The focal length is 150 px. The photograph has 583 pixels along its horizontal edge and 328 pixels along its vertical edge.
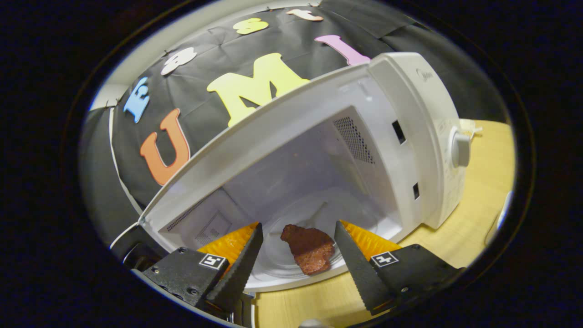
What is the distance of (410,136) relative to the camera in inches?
4.02

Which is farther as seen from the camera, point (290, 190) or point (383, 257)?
point (290, 190)

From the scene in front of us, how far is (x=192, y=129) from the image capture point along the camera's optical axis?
0.45 m

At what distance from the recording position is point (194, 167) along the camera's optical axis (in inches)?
3.29

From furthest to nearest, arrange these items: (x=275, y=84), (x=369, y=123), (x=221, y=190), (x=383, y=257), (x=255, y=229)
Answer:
(x=275, y=84), (x=221, y=190), (x=255, y=229), (x=369, y=123), (x=383, y=257)

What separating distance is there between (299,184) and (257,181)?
0.13 m

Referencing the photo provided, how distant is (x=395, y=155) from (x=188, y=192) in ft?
0.59

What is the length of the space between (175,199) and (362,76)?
18.4 cm

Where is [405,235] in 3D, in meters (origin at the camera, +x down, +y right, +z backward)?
(0.112, 0.162, -0.143)

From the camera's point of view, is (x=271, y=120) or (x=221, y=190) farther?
(x=221, y=190)

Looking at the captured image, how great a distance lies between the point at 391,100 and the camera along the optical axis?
89 mm

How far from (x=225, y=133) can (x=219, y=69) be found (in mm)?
662

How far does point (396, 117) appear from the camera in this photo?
0.316 ft

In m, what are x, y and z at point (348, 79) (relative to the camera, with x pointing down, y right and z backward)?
(-0.070, 0.038, -0.078)

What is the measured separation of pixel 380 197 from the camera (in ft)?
0.53

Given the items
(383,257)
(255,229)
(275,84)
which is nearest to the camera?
(383,257)

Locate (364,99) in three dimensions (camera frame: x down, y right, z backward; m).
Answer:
(-0.057, 0.052, -0.088)

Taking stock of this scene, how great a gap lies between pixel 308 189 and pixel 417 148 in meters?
0.36

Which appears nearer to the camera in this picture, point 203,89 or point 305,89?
point 305,89

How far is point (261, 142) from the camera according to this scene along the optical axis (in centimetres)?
8.5

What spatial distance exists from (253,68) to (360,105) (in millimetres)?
613

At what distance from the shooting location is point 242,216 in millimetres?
401

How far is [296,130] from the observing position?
3.39 inches
